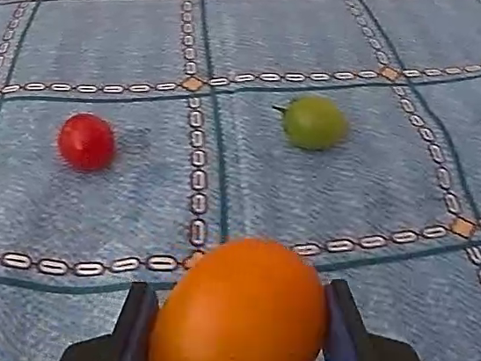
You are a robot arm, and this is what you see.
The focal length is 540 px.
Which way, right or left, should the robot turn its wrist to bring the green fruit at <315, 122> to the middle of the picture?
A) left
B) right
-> B
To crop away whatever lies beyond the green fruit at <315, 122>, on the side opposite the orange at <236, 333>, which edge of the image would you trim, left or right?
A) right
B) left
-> A
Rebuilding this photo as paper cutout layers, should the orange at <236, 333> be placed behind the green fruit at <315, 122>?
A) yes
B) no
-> B
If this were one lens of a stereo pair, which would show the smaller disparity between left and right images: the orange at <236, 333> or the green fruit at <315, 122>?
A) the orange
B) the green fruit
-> B
